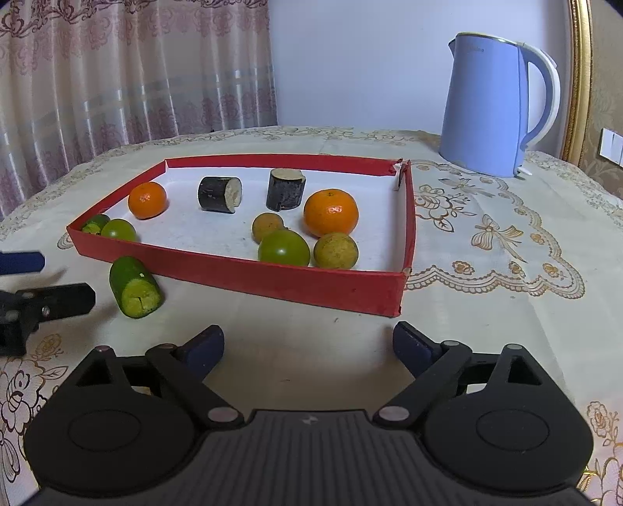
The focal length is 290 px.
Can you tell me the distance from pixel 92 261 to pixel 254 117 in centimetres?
123.1

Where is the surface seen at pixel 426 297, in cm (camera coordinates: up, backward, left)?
(-2.6, -18.3, -7.9)

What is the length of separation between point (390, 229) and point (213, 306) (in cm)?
15.9

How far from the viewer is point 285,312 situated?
17.7 centimetres

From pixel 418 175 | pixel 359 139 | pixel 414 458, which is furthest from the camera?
pixel 359 139

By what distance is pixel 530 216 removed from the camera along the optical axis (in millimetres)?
270

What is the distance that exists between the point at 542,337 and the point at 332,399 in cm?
14.5

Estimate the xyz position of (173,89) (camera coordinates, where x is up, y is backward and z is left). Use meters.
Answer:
(0.621, -0.850, 0.495)

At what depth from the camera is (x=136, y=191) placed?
0.270 m

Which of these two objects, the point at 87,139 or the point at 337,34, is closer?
the point at 87,139

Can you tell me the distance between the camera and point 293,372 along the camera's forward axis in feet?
0.469

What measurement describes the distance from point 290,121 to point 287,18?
512 millimetres

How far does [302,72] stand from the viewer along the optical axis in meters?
1.087

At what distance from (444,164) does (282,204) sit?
11.23 inches

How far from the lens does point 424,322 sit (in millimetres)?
166

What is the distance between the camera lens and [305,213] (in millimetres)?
231

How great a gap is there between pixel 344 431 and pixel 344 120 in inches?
48.72

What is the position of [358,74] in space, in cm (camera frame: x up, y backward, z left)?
(72.5, -97.1, -19.6)

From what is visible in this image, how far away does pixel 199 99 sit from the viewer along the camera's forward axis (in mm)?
964

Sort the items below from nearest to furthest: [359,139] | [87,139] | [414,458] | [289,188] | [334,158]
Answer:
[414,458], [289,188], [334,158], [359,139], [87,139]

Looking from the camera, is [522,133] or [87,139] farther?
[87,139]

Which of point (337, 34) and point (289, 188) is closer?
point (289, 188)

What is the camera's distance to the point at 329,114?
3.733 ft
